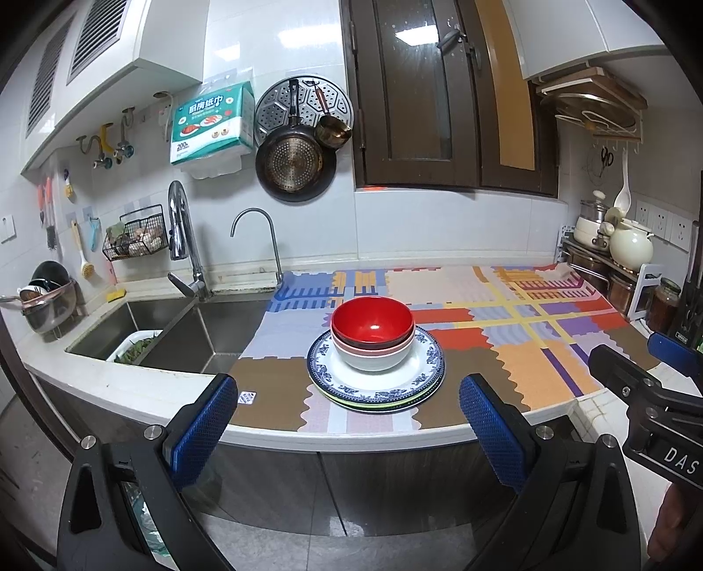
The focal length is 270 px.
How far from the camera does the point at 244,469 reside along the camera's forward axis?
0.380m

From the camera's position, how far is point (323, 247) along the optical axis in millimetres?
802

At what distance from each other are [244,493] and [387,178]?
89.7cm

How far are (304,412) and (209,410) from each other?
302 mm

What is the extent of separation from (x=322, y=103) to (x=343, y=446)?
78.6cm

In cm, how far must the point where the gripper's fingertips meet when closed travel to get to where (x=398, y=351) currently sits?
25.0

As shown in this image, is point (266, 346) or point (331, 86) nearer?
point (266, 346)

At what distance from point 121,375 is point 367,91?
0.984 meters

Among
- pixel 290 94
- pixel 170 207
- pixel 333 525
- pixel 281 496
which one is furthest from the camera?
pixel 290 94

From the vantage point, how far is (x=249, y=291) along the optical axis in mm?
790

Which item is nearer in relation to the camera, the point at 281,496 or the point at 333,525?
the point at 281,496

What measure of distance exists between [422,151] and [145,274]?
3.647 feet

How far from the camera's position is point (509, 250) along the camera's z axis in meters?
0.780

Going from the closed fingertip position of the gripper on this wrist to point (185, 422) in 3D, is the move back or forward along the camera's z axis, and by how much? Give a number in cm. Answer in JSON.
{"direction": "back", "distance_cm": 5.9}

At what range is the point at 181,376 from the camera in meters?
0.427

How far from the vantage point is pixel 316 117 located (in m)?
0.616

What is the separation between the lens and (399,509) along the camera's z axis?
465mm

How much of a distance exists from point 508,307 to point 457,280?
7.30 inches

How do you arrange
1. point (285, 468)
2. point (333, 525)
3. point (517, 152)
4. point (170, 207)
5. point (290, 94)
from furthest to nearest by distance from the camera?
point (517, 152), point (290, 94), point (333, 525), point (170, 207), point (285, 468)

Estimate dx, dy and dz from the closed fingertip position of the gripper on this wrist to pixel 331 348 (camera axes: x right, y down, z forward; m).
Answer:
(-0.028, 0.051, 0.332)

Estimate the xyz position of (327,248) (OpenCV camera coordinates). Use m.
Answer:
(-0.062, -0.152, 0.803)

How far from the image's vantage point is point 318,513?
488 millimetres

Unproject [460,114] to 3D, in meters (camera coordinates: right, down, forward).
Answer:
(0.311, -0.511, 0.575)

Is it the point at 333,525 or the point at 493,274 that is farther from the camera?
the point at 493,274

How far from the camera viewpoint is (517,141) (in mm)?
674

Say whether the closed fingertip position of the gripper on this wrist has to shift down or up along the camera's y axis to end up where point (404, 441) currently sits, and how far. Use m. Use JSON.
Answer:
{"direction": "down", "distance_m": 0.154}

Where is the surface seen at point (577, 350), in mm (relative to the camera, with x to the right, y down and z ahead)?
(466, 106, 393)
